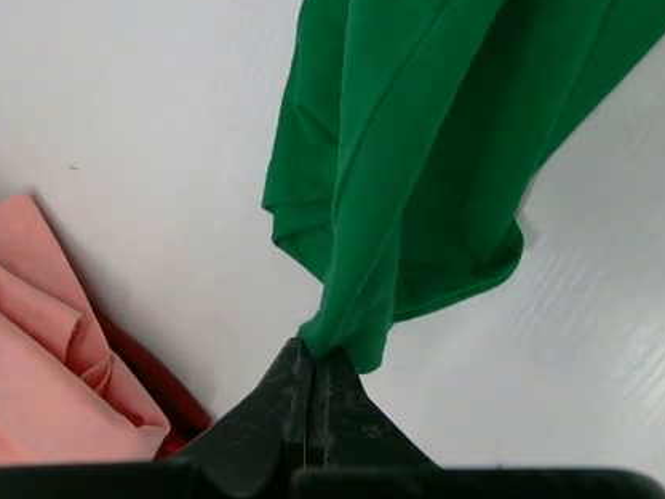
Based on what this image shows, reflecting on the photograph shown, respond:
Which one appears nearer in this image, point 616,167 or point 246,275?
point 616,167

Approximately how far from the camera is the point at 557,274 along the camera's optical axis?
25.1cm

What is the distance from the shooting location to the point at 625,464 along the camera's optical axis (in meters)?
0.260

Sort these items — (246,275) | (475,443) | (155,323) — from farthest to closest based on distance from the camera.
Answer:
(155,323) → (246,275) → (475,443)

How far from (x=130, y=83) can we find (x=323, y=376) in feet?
0.799

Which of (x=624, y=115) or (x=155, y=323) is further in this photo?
(x=155, y=323)

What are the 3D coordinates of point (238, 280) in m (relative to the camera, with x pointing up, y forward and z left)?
(-0.016, 0.317, 0.047)

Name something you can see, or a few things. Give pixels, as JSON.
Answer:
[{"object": "green t-shirt", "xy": [438, 96]}]

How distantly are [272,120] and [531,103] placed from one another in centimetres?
11.3

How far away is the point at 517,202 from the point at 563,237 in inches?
0.93

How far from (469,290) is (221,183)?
0.424 ft

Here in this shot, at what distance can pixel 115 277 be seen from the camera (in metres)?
0.351

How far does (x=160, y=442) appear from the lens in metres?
0.315

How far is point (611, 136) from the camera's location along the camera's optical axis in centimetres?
23.0

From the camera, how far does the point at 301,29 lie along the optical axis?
26.3 cm

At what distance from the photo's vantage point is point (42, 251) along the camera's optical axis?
0.344 metres

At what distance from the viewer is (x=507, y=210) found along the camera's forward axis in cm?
24.6

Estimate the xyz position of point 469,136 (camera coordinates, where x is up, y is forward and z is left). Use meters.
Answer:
(0.043, 0.241, -0.052)
